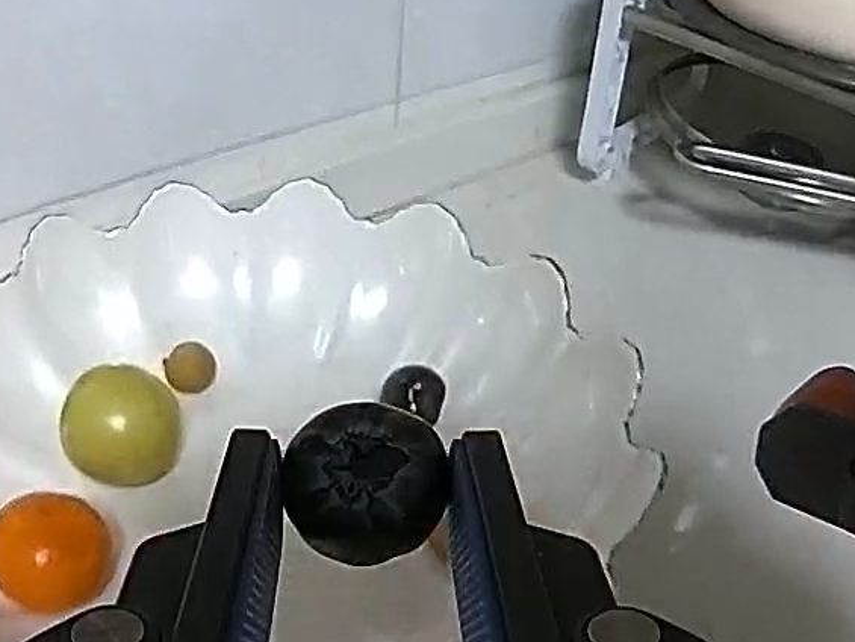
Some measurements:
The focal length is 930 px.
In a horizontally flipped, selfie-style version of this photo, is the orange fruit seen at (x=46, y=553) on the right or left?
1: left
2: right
2
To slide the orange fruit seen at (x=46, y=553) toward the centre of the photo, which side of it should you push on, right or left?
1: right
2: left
2
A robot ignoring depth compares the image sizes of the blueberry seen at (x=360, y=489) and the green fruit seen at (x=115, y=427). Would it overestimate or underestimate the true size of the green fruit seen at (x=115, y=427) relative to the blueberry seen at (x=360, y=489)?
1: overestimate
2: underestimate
2
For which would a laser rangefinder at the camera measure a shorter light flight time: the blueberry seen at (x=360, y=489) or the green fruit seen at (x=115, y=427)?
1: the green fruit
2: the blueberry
2
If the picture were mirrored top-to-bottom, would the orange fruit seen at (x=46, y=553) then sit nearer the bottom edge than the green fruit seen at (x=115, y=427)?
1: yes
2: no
2
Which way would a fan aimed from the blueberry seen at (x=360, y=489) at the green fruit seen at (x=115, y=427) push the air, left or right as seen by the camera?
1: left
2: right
1
